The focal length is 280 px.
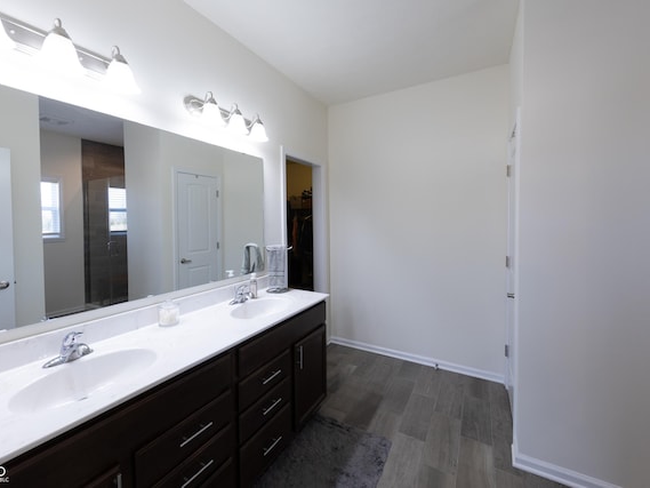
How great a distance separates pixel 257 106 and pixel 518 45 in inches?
72.2

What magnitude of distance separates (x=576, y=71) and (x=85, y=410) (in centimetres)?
246

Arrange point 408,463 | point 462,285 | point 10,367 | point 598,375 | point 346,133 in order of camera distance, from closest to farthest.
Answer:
point 10,367 < point 598,375 < point 408,463 < point 462,285 < point 346,133

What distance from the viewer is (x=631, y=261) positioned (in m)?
1.28

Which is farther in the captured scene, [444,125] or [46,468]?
[444,125]

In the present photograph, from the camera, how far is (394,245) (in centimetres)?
284

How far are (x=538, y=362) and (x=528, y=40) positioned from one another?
1.76m

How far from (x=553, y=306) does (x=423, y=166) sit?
1.65 metres

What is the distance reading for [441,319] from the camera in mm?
2636

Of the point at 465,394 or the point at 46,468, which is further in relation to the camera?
the point at 465,394

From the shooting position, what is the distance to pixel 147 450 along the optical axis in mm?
1000

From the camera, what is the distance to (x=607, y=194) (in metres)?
1.32

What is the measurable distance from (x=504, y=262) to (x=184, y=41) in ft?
9.22

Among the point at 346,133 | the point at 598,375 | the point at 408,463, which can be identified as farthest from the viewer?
the point at 346,133

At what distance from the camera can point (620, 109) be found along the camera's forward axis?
128 cm

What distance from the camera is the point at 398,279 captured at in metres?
2.84

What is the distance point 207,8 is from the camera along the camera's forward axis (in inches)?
69.5

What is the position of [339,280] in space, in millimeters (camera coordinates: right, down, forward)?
(186, 423, 3227)

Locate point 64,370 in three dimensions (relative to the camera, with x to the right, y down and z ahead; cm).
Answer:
(-99, 49, 113)

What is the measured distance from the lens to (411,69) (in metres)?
2.39

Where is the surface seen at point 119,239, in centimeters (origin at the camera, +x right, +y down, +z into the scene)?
(-105, -2, 151)

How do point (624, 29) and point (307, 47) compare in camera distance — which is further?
point (307, 47)

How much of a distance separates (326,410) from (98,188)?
2.01 meters
